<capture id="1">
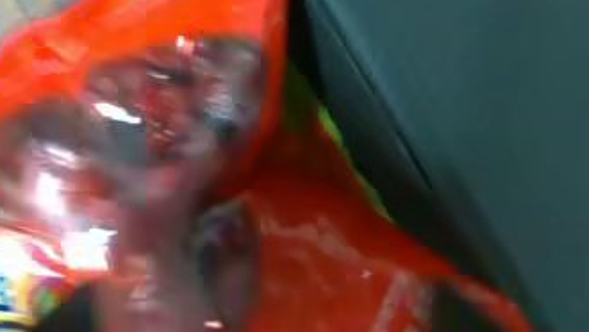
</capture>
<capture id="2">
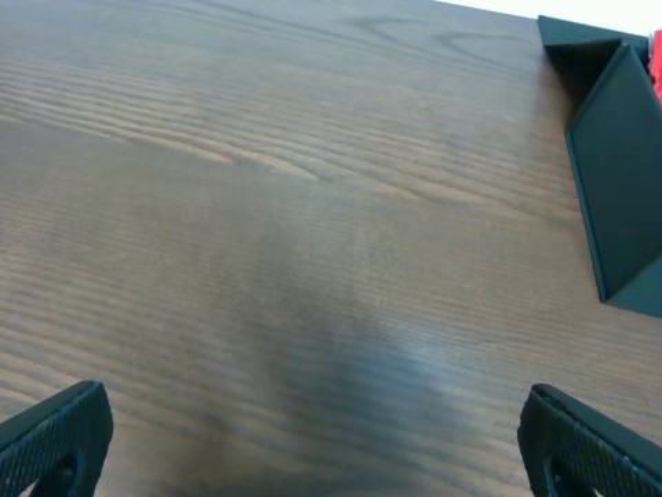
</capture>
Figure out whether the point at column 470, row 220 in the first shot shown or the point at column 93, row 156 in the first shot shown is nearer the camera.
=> The point at column 93, row 156 in the first shot shown is nearer the lens.
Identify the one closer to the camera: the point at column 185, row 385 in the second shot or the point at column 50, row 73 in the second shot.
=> The closer one is the point at column 185, row 385 in the second shot.
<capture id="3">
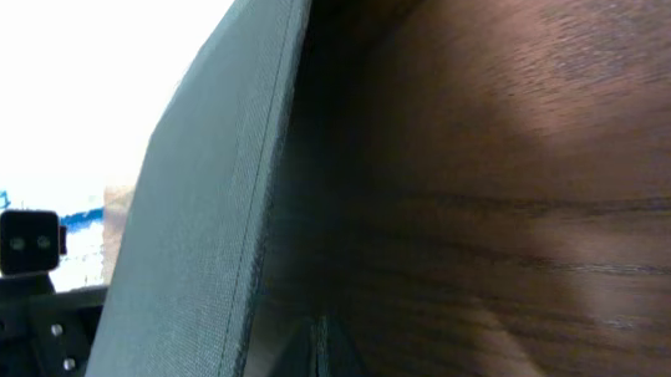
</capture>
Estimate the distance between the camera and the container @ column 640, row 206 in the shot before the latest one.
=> The container @ column 640, row 206 in the shot before the latest one sits about 0.260 m away.
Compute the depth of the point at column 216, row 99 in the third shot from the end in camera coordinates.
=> It's roughly 0.098 m from the lens.
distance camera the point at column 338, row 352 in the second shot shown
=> About 0.232 m.
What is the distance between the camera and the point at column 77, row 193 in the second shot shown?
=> I'd estimate 0.274 m.
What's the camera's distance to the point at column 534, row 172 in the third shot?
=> Its depth is about 0.092 m.
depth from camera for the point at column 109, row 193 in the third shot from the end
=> I'd say 0.090 m.
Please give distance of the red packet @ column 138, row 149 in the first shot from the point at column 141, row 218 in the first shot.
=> About 0.011 m apart.
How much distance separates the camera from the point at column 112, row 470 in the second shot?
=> Somewhere near 0.184 m.
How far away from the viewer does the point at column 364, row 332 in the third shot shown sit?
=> 0.137 m, roughly.
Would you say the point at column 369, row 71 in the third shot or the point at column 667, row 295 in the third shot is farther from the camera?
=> The point at column 369, row 71 in the third shot, I'd say.
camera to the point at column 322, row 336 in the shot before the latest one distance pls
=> Approximately 0.237 m.
